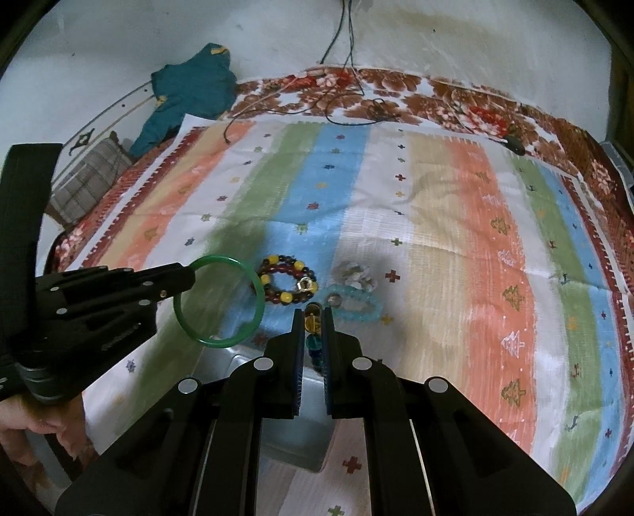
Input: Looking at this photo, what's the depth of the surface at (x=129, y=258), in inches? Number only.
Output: 15
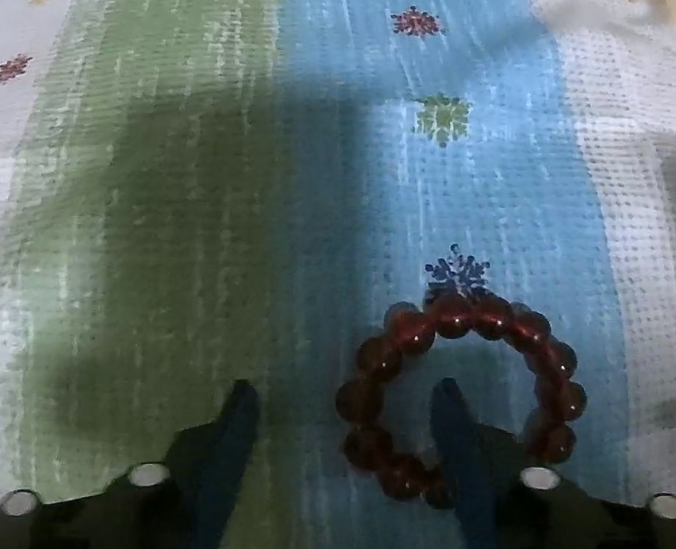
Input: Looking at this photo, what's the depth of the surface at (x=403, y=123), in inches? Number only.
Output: 6
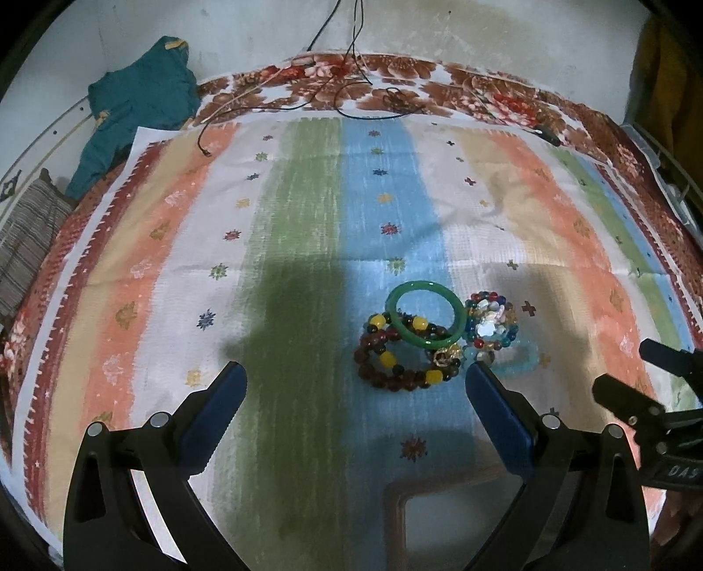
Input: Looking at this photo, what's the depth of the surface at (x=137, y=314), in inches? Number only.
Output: 9
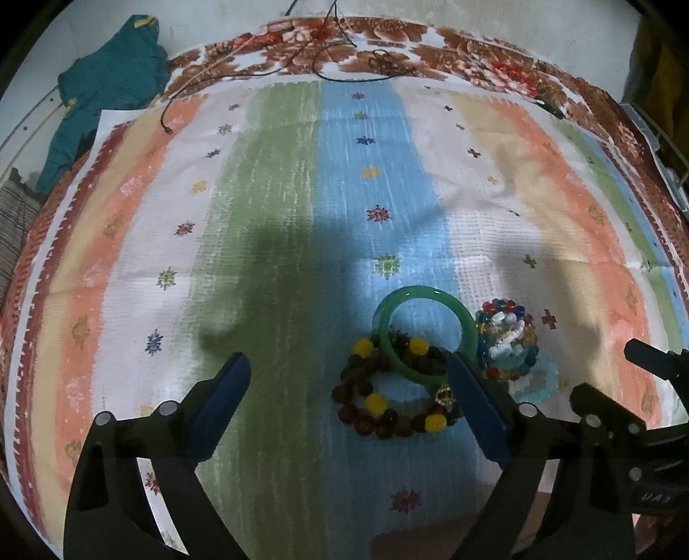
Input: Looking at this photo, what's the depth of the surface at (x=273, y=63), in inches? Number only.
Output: 16
